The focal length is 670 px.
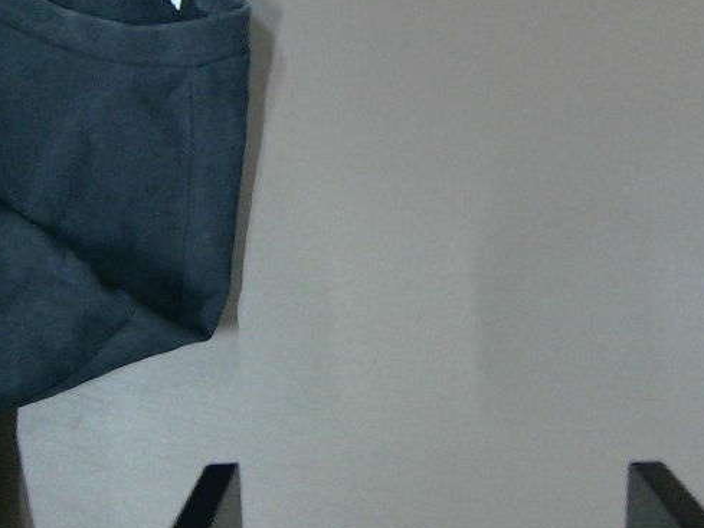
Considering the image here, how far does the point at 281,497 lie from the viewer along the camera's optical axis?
0.840 ft

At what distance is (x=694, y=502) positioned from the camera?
0.388 ft

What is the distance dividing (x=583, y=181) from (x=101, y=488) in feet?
0.731

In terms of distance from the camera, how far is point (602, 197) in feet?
0.845

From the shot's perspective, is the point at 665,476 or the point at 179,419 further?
the point at 179,419

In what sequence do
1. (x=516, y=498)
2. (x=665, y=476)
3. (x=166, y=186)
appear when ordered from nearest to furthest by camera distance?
(x=665, y=476)
(x=516, y=498)
(x=166, y=186)

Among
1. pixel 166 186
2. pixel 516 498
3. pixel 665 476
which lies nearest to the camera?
pixel 665 476

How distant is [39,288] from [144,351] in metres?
0.049

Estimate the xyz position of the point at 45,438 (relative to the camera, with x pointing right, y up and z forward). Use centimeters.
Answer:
(-12.0, -6.8, 27.0)

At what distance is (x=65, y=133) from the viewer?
272 millimetres

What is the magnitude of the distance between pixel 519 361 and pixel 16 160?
0.216 meters

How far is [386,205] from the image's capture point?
0.266 m

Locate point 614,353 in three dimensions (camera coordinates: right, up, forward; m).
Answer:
(0.099, -0.034, 0.249)

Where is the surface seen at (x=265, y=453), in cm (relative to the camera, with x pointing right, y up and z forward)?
(-3.3, -7.2, 25.8)

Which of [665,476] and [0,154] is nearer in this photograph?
[665,476]

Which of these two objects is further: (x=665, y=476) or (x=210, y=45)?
(x=210, y=45)

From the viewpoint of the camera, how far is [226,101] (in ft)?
0.876

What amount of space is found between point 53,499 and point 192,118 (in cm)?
15.8

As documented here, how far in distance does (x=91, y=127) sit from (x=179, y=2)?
0.204 feet

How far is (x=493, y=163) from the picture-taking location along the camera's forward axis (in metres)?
0.264

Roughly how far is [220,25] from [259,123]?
41 millimetres

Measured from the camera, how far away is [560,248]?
257mm

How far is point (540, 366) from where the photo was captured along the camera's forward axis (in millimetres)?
251
